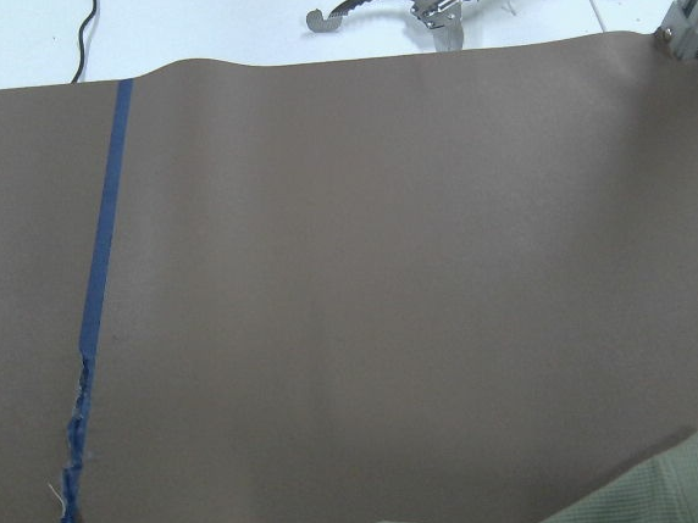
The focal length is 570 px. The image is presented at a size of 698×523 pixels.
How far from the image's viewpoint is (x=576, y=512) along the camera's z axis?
0.248 m

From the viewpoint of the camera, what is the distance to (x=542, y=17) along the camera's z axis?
0.567 m

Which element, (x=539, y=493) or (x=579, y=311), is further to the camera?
(x=579, y=311)

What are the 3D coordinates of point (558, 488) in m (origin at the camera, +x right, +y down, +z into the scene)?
(0.094, 0.102, 0.254)

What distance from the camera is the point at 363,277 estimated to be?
31.2cm

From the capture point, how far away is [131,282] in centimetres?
31.5

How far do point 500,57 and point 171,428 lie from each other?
0.313 m

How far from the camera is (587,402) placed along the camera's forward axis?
10.72 inches

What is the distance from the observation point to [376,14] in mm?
575

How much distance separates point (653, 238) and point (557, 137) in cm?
8.5

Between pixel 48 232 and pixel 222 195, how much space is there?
0.341ft

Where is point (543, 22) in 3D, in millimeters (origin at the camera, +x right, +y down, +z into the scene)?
(191, -235, 563)

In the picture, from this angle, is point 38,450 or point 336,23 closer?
point 38,450

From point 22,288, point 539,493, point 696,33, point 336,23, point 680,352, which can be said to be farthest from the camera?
point 336,23

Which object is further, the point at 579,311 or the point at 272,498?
the point at 579,311

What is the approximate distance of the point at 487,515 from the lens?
0.249 meters

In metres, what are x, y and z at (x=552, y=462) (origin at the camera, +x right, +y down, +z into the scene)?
(0.093, 0.093, 0.259)

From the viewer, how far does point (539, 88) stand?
1.231ft

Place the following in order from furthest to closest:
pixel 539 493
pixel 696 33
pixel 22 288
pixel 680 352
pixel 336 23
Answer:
1. pixel 336 23
2. pixel 696 33
3. pixel 22 288
4. pixel 680 352
5. pixel 539 493

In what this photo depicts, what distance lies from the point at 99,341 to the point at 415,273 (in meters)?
0.172

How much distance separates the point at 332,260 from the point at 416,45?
0.322 metres

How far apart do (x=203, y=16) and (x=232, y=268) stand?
1.237 feet

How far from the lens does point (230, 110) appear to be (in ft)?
1.228
